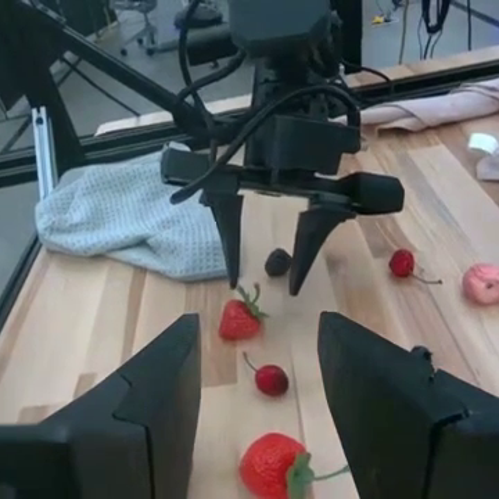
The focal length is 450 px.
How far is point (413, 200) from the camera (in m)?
0.467
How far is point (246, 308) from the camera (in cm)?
36.3
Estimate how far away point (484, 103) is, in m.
0.561
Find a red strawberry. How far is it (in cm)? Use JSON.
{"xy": [241, 313], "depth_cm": 36.1}
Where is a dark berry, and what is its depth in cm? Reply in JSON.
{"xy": [279, 261], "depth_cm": 41.3}
